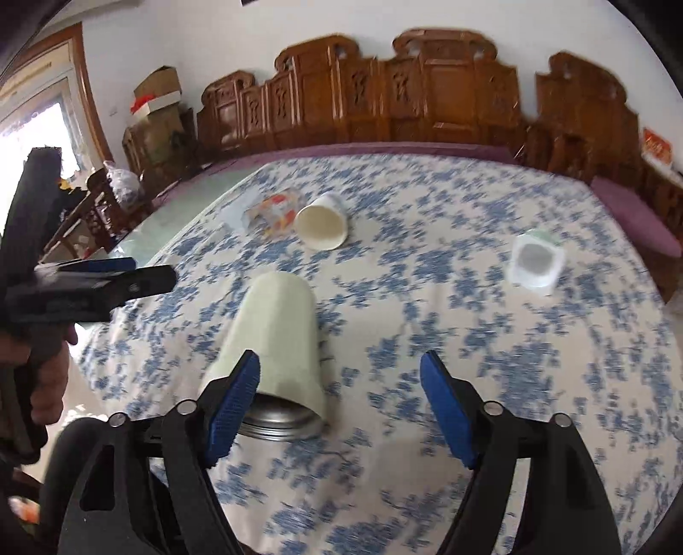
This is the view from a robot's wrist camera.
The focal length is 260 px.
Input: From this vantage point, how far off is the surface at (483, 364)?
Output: 0.209 m
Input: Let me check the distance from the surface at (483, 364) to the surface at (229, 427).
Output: 0.216 m
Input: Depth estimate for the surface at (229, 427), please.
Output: 0.077 m
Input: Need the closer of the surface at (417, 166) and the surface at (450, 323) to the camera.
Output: the surface at (450, 323)
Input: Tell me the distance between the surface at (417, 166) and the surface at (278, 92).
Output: 1.248 m
